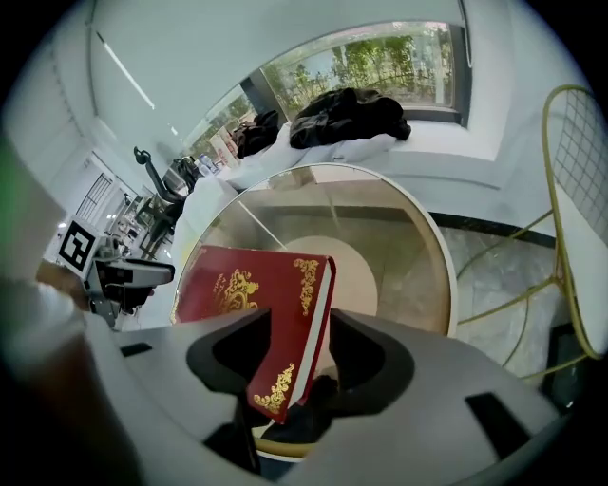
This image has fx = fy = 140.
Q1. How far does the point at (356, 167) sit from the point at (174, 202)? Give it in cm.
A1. Approx. 177 cm

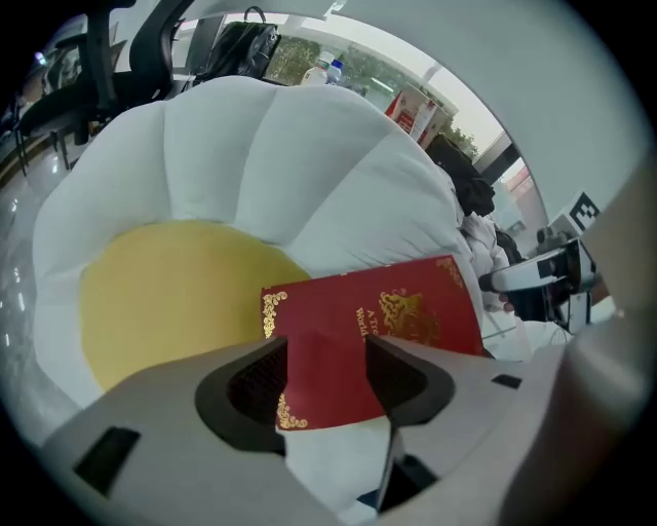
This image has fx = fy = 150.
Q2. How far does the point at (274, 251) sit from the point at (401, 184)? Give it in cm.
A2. Approx. 27 cm

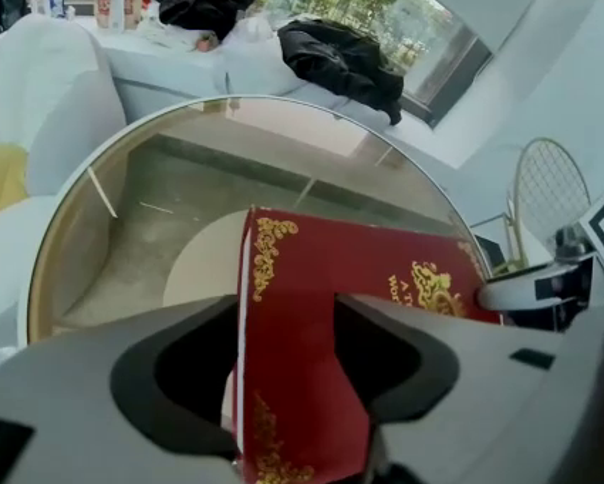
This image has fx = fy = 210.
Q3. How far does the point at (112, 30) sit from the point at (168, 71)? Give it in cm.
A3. Approx. 30 cm

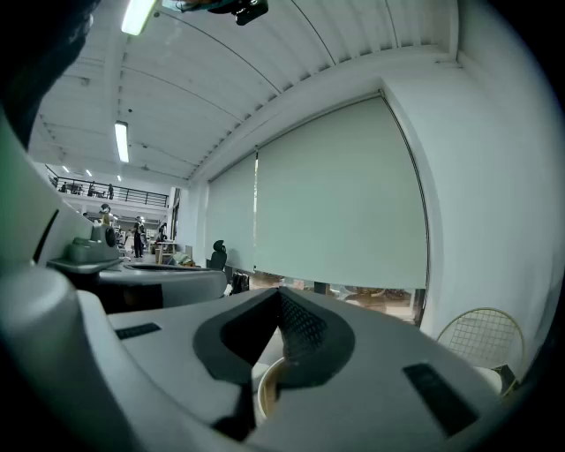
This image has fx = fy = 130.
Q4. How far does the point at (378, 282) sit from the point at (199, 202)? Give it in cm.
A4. Approx. 340 cm

